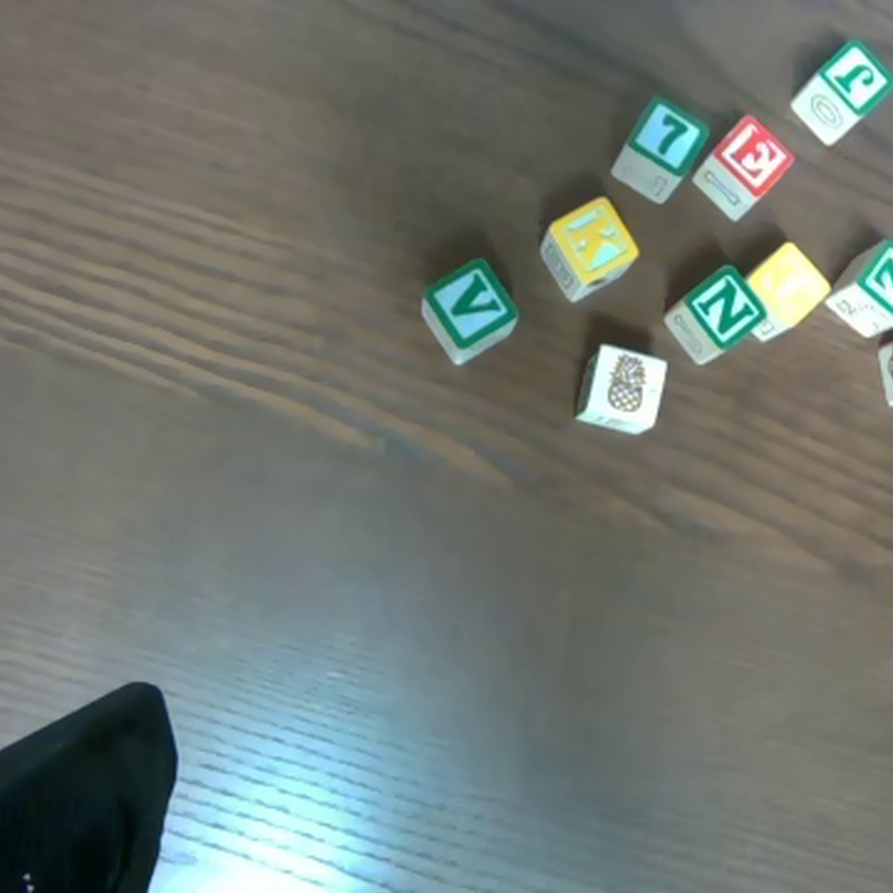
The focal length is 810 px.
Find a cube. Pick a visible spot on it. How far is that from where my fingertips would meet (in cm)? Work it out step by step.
Where the fingertips would meet: pixel (549, 732), depth ~ 9.5 cm
Cube: pixel (467, 306), depth ~ 33.6 cm
Ahead = object depth - fingertip depth = 33.6 - 9.5 = 24.1 cm
Right of the fingertips ~ -3.7 cm
Down from the fingertips ~ -9.2 cm
Total distance = sqrt(ahead**2 + right**2 + down**2) = sqrt(24.1**2 + (-3.7)**2 + (-9.2)**2) = 26.1 cm
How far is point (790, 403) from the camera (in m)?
0.389
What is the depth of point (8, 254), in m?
0.335
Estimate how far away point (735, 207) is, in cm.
38.3
